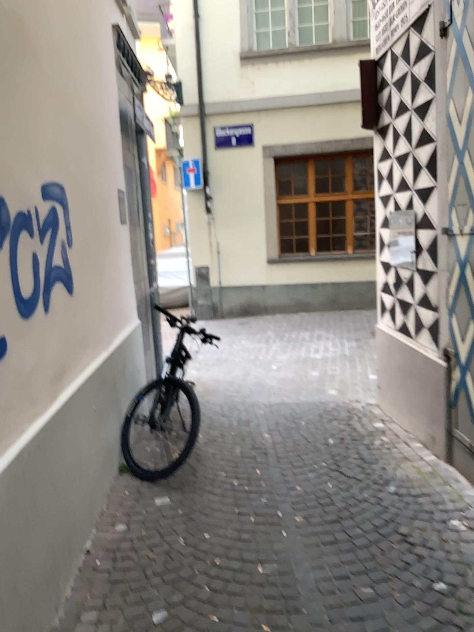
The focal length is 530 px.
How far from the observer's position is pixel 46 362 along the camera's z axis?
7.57 feet

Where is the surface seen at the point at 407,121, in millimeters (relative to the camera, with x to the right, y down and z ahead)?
(1152, -1314, 3629)

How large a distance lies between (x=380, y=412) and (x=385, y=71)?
2.69 metres

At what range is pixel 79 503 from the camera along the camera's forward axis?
2586mm

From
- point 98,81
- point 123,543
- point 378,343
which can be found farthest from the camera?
point 378,343

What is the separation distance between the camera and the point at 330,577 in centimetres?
240

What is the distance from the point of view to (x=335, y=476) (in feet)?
11.2

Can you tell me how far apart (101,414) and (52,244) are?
1.13 m

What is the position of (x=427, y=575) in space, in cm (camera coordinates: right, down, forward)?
(84, 115, 236)

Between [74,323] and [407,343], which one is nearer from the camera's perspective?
[74,323]

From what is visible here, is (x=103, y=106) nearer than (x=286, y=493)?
No

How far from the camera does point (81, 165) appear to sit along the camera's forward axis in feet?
10.4

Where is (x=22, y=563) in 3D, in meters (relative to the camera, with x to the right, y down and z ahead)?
(-0.74, 0.85, 1.83)

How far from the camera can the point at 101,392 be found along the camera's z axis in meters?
3.19

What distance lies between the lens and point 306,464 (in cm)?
364

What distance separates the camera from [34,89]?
2.36m

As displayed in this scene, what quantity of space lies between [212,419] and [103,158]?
229 centimetres

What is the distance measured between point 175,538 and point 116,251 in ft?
7.20

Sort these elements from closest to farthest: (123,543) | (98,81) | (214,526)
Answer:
(123,543) < (214,526) < (98,81)

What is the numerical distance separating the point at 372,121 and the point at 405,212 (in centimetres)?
102

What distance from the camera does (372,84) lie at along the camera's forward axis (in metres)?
4.33

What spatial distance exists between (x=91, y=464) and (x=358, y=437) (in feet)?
6.78

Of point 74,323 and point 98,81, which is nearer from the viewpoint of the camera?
point 74,323
